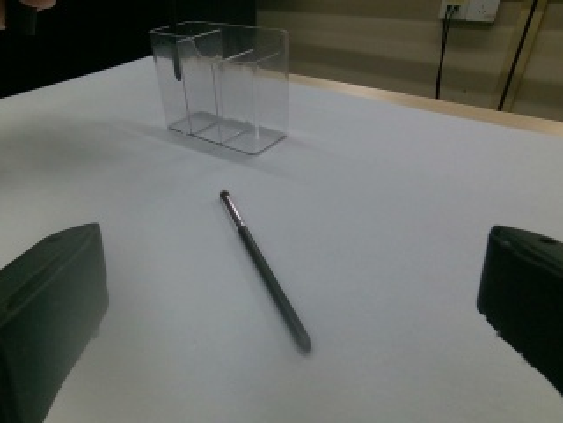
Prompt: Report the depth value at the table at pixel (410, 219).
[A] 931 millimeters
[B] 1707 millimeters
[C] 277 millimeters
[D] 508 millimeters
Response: [C]

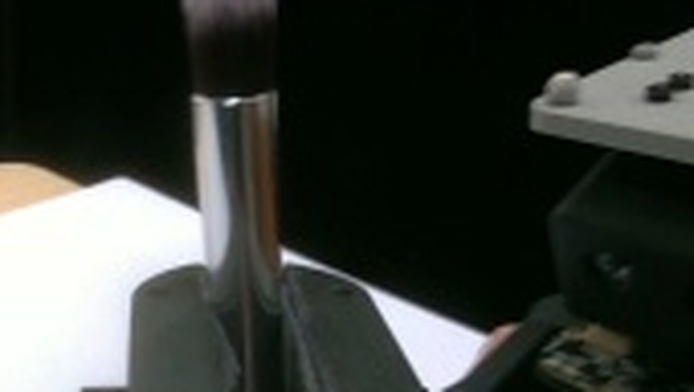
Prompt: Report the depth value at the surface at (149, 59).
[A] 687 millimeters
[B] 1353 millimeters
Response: [B]

